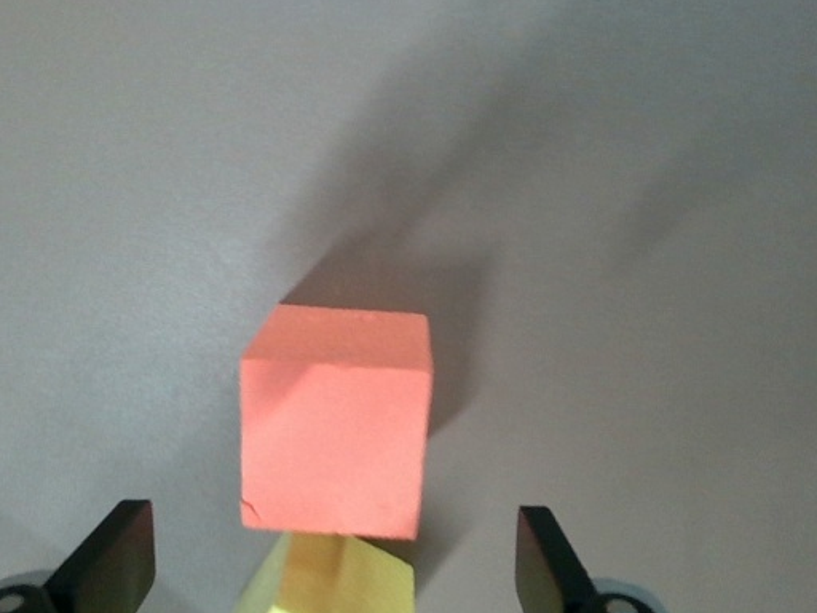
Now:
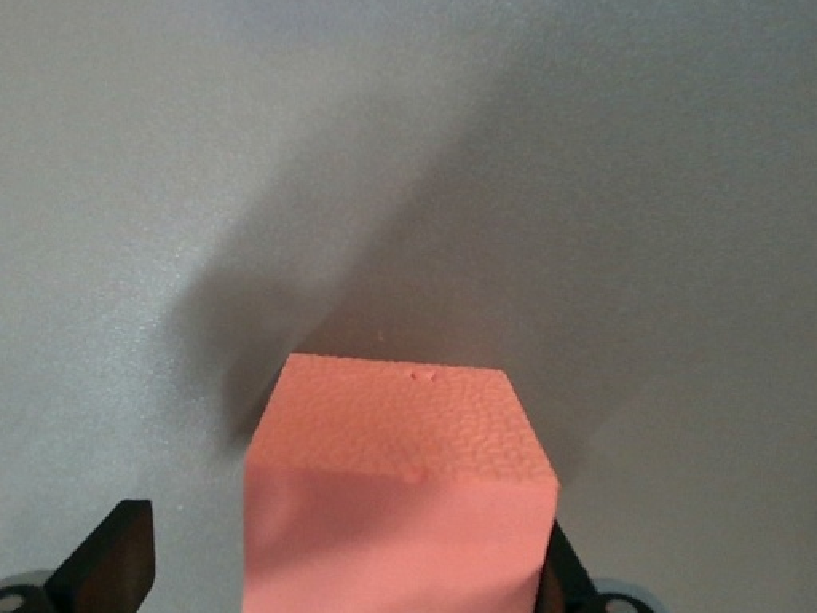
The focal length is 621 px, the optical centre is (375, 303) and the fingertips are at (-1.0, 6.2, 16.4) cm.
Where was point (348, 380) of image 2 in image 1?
[314, 319]
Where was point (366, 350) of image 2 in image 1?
[330, 301]
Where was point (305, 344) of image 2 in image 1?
[289, 298]
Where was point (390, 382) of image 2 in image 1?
[342, 320]
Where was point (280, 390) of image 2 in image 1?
[268, 324]
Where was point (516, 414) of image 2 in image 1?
[422, 337]
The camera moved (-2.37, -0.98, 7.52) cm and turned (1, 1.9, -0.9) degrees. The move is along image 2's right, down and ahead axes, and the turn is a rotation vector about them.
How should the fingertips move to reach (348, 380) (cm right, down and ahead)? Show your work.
Same point in image 1: (314, 319)
Lens distortion: small
Without the rotation = (314, 319) rotated by (-1, -1.9, 0.9) degrees = (293, 329)
Parallax in x = 293 − 348 = -55 px
Pixels from centre = 293 − 375 = -82 px
Depth = (focal length × move right − pixels from centre × move ahead) ÷ parallax = (621 × (-2.37) − (-82) × 7.52) ÷ (-55) = (-1471.77 − (-616.64)) ÷ (-55) = -855.13 ÷ (-55) = 15.5 cm
Right of the camera = (x − centre x) × depth ÷ focal length = (348 − 375) × 15.5 ÷ 621 = -0.7 cm
Down from the camera = (y − centre y) × depth ÷ focal length = (380 − 303) × 15.5 ÷ 621 = 1.9 cm
From the fingertips = (right, down, depth) − fingertips = (-0.7, 1.9, 15.5) − (-1.0, 6.2, 16.4) = (0.3, -4.3, -0.9) cm
Between the fingers? no
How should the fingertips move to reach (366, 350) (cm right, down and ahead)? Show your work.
Same point in image 1: (330, 301)
Lens distortion: small
Without the rotation = (330, 301) rotated by (-1, -1.9, 0.9) degrees = (309, 311)
Parallax in x = 309 − 366 = -57 px
Pixels from centre = 309 − 375 = -66 px
Depth = (focal length × move right − pixels from centre × move ahead) ÷ parallax = (621 × (-2.37) − (-66) × 7.52) ÷ (-57) = (-1471.77 − (-496.32)) ÷ (-57) = -975.45 ÷ (-57) = 17.1 cm
Right of the camera = (x − centre x) × depth ÷ focal length = (366 − 375) × 17.1 ÷ 621 = -0.2 cm
Down from the camera = (y − centre y) × depth ÷ focal length = (350 − 303) × 17.1 ÷ 621 = 1.3 cm
From the fingertips = (right, down, depth) − fingertips = (-0.2, 1.3, 17.1) − (-1.0, 6.2, 16.4) = (0.8, -4.9, 0.7) cm
Between the fingers? no
